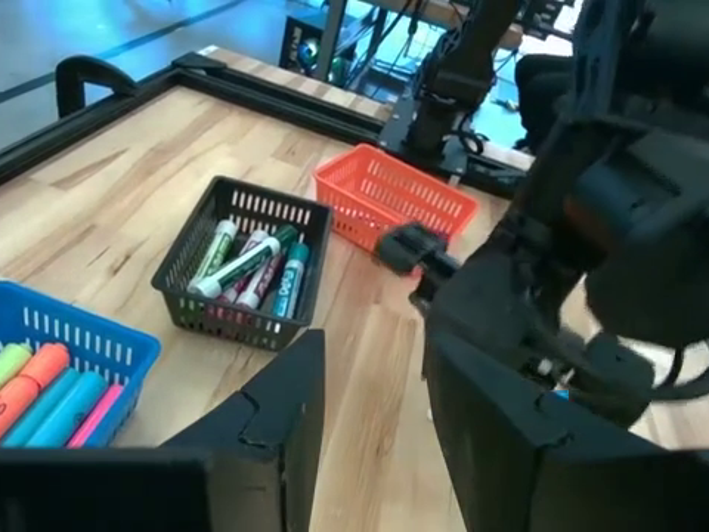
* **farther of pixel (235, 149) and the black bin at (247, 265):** Pixel (235, 149)
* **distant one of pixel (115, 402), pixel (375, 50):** Pixel (375, 50)
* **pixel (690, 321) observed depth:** 0.18 m
